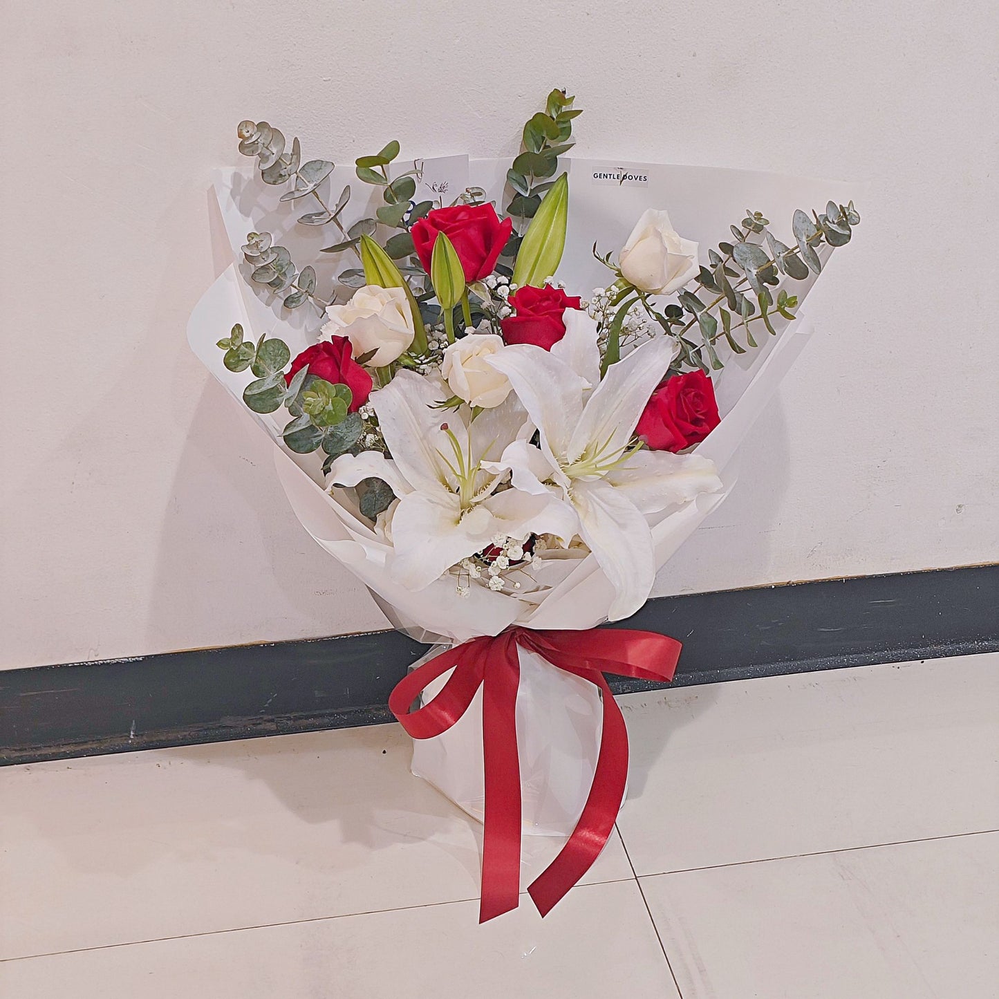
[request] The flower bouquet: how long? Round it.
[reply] 58 cm
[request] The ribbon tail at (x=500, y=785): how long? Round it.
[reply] 20 cm
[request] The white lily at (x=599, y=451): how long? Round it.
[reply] 19 cm
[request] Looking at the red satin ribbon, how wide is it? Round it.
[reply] 20 cm
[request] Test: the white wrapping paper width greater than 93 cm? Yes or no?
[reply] No
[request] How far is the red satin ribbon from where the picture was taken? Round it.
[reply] 105 cm
